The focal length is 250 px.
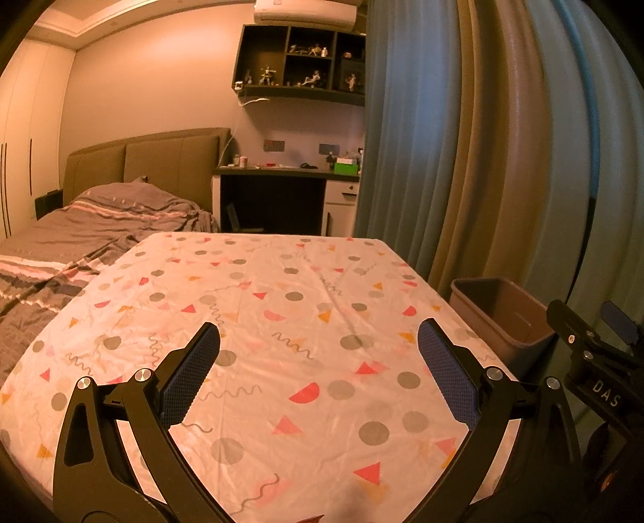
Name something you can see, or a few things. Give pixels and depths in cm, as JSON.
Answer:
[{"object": "dark desk", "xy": [282, 201], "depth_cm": 167.6}, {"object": "patterned tablecloth", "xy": [282, 322], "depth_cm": 36.6}, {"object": "brown waste bin", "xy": [501, 318], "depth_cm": 49.0}]

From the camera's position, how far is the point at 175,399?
6.3 centimetres

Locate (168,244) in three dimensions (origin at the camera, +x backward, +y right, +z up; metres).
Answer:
(-0.603, -0.426, 0.033)

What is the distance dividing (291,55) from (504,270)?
1.834 meters

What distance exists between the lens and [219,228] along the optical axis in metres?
1.483

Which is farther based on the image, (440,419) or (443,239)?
(443,239)

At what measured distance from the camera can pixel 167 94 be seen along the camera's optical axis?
146.1cm

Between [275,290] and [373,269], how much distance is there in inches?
9.94

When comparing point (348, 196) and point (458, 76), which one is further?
point (348, 196)

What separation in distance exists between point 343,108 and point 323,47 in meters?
0.584

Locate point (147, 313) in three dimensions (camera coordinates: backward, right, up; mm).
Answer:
(-327, -284, -95)

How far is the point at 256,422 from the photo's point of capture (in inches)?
7.96

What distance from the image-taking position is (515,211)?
1.455 ft

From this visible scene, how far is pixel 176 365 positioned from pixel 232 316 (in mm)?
311

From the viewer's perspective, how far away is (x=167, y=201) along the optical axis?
1.429 meters

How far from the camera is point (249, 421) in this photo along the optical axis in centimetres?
20.2

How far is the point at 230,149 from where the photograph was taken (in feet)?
5.698

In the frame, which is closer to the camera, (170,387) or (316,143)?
(170,387)
